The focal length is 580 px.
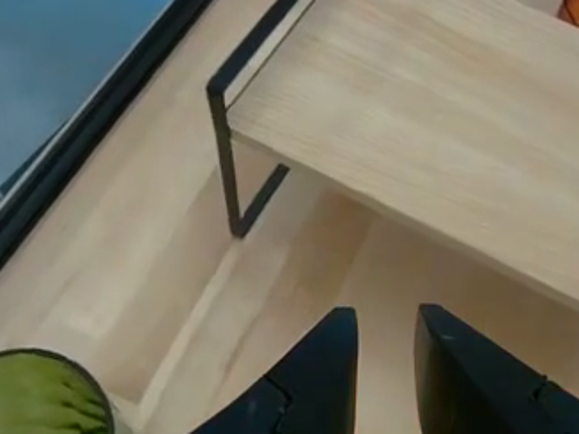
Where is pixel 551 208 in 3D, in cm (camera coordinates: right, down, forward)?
(15.1, -0.5, 31.8)

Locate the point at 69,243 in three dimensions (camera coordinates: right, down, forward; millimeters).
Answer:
(-170, 21, 461)

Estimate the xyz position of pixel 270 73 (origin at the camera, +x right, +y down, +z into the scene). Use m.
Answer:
(-0.011, -0.088, 0.358)

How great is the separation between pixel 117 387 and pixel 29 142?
123.8cm

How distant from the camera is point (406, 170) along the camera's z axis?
32.8 centimetres

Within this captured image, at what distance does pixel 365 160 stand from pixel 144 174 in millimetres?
230

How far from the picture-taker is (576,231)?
311 millimetres

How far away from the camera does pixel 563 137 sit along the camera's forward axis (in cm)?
34.2

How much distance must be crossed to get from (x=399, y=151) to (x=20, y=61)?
1.548 m

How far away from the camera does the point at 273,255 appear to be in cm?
45.8

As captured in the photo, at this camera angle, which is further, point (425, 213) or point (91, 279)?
point (91, 279)

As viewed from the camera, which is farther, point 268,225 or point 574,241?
point 268,225

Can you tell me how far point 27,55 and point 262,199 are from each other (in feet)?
4.583

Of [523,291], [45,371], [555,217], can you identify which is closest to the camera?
[45,371]

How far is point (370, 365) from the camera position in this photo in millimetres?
417

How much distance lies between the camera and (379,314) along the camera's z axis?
17.14 inches

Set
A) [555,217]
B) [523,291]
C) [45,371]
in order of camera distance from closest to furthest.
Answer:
[45,371] → [555,217] → [523,291]

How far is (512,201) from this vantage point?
32.0 centimetres

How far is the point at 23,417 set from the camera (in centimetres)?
27.3

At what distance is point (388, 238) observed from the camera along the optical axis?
1.529 ft

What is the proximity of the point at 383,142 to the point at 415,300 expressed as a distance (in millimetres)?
157

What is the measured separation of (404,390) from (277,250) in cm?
14.6
